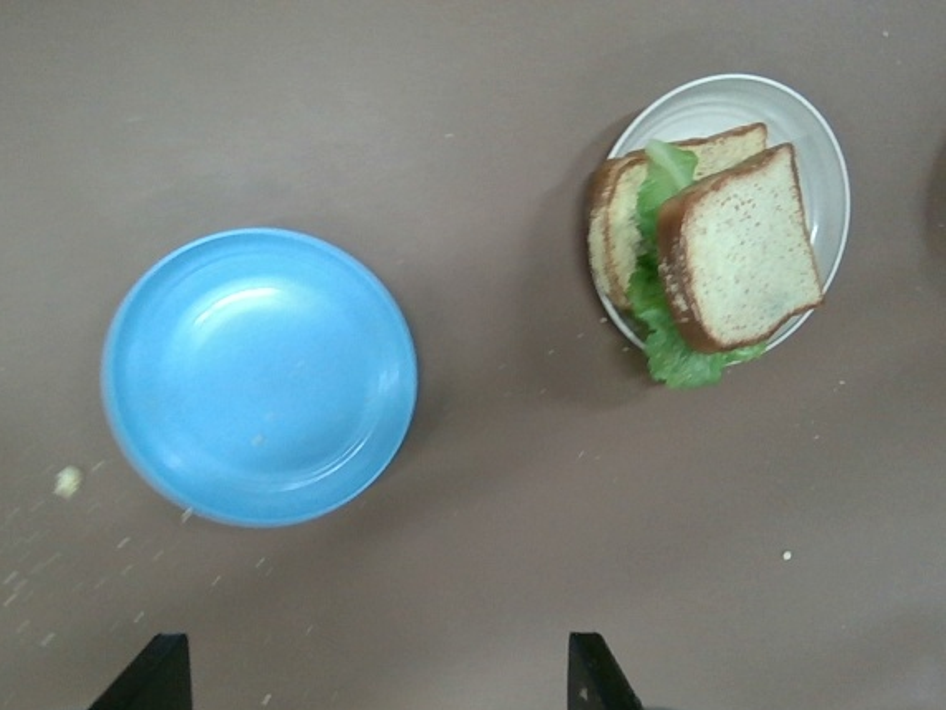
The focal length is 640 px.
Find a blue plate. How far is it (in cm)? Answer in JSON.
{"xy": [260, 378], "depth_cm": 43.5}
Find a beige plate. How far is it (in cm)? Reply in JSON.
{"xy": [824, 149], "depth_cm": 44.9}
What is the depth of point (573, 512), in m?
0.508
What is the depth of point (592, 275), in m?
0.464
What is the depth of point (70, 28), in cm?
37.5
